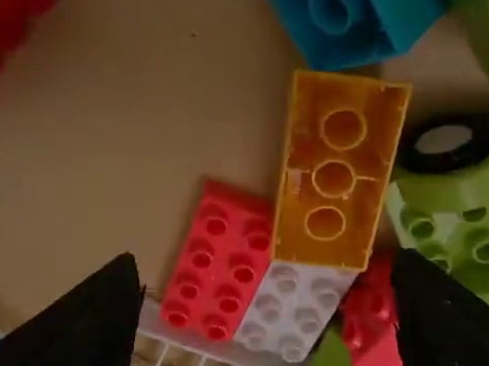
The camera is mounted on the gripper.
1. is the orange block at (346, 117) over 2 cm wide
yes
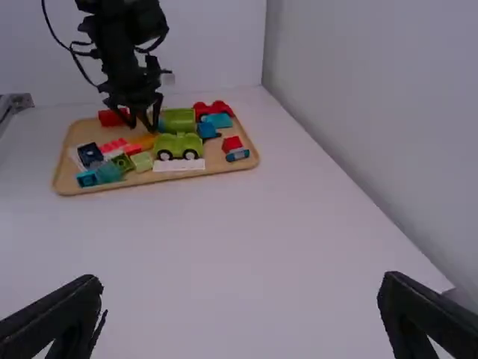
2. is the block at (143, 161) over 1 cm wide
yes
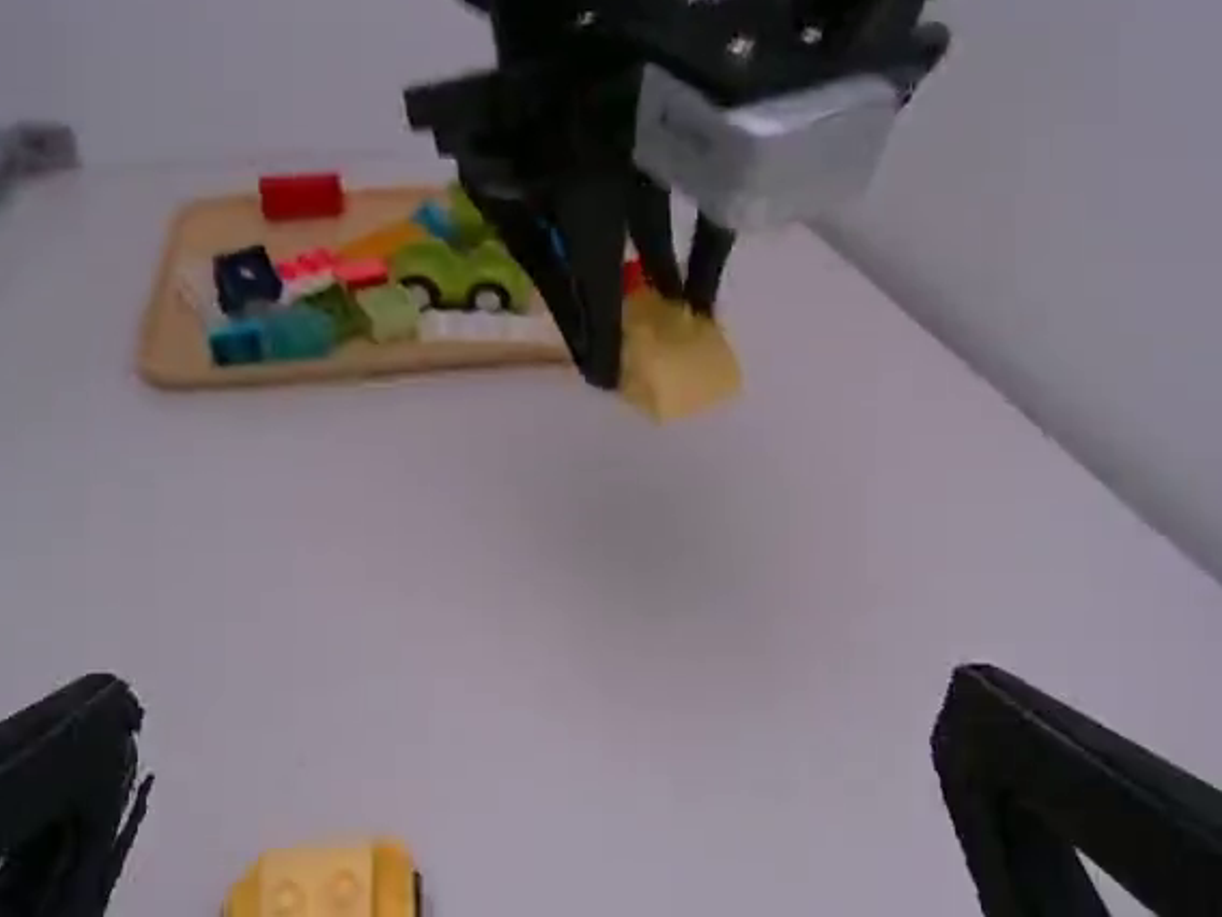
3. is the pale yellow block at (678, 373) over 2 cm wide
yes
